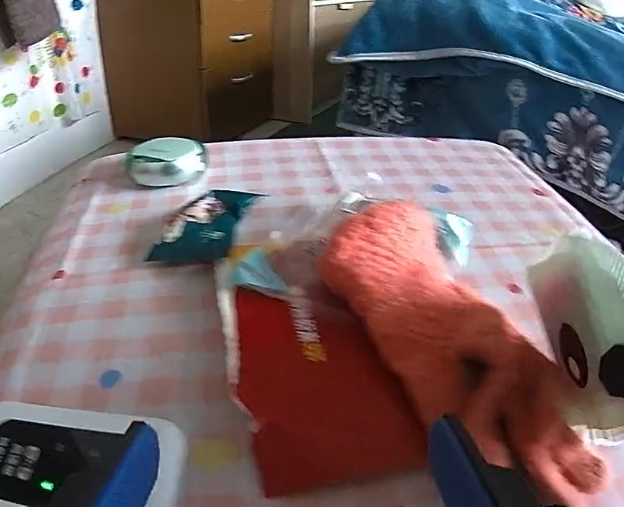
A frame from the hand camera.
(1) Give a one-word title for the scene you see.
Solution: Clutter
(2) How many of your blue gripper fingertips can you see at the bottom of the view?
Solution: Two fingertips
(3) Out of the spot at (x=236, y=222) and the red packet located at (x=326, y=400), which one is the farther away?
Solution: the spot at (x=236, y=222)
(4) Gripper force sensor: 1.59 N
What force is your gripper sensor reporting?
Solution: My gripper force sensor is reporting 1.59 N.
(5) Report the depth value at the glove located at (x=439, y=324). Answer in m.
Solution: 0.188 m
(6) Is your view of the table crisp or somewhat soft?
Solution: The view is somewhat soft, with fine details such as the print on the packets looking blurred.
